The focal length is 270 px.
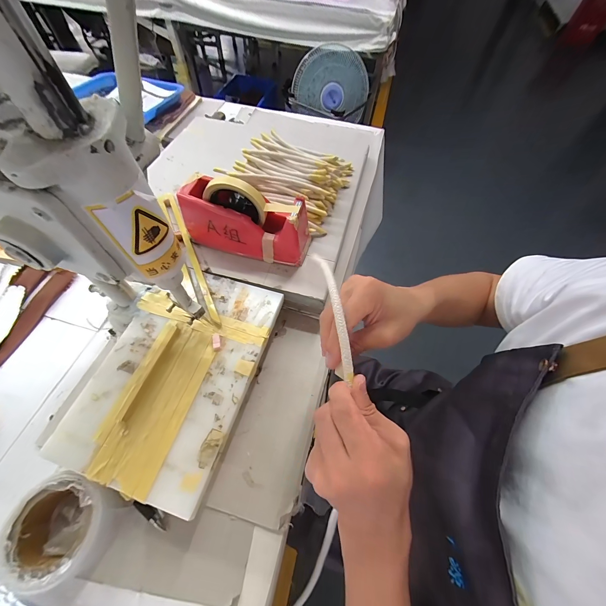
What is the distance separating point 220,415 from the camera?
34.2cm

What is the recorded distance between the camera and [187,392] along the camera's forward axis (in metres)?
0.354

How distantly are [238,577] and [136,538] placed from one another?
0.421 ft

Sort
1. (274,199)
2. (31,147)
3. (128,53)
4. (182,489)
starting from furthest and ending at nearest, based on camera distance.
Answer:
(274,199), (182,489), (128,53), (31,147)

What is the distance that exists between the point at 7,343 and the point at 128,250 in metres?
0.400

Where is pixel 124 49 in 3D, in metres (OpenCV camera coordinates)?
(-0.130, -0.185, 0.199)

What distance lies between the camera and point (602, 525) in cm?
15.7

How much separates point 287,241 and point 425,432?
1.040 ft

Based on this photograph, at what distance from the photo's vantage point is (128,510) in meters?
0.321

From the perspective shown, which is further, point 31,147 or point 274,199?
point 274,199

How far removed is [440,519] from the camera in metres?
0.260

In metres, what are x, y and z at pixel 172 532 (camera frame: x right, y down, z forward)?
(-0.158, 0.277, 0.328)

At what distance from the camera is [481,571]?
0.213m

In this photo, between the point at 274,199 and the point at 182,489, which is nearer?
the point at 182,489

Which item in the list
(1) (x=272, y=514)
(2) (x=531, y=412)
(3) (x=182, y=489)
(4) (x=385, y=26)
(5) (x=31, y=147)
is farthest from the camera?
(4) (x=385, y=26)

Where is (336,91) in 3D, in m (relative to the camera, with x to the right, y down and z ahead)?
(0.169, -1.077, 1.385)

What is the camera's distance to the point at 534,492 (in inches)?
7.89

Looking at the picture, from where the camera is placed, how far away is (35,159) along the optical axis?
0.158 meters

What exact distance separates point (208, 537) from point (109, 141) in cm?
41.6

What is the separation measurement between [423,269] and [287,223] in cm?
169.2

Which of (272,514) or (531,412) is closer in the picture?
(531,412)

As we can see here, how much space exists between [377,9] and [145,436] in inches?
82.01

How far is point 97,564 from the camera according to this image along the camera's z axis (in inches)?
12.18
